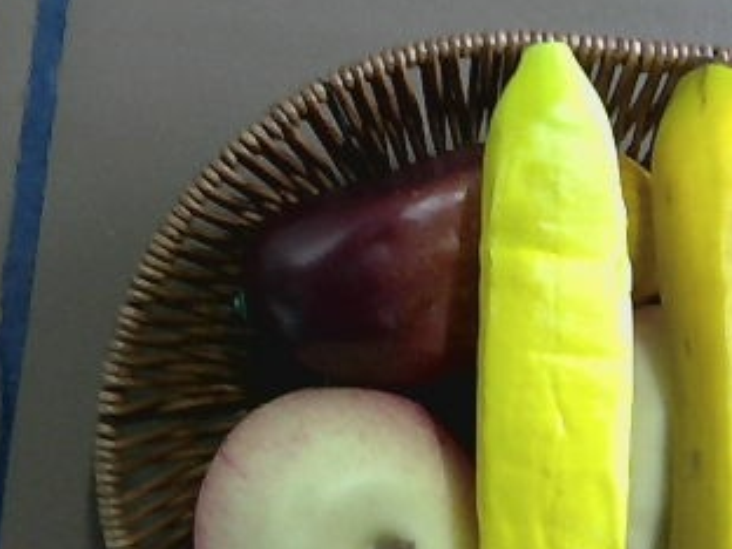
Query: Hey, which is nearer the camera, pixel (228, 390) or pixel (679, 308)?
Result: pixel (679, 308)
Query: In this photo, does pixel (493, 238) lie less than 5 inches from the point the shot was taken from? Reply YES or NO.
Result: NO
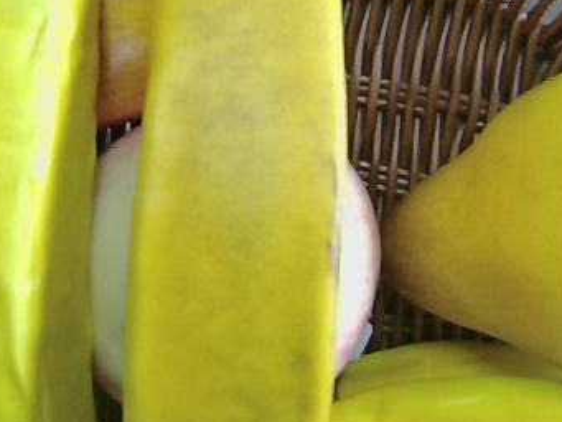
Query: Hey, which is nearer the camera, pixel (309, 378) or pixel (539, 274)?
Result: pixel (309, 378)
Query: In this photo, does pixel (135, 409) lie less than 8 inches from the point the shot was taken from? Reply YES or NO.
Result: YES
